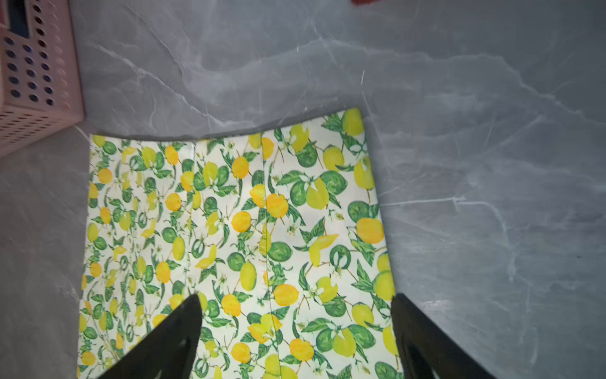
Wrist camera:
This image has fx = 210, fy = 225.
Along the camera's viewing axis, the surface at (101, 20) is 30.0 cm out.
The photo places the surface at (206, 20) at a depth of 24.5 cm.
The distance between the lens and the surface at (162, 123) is 27.3 cm.
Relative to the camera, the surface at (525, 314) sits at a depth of 16.3 cm.
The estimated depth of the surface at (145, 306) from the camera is 26.4 cm.
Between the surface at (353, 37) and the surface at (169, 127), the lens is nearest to the surface at (353, 37).
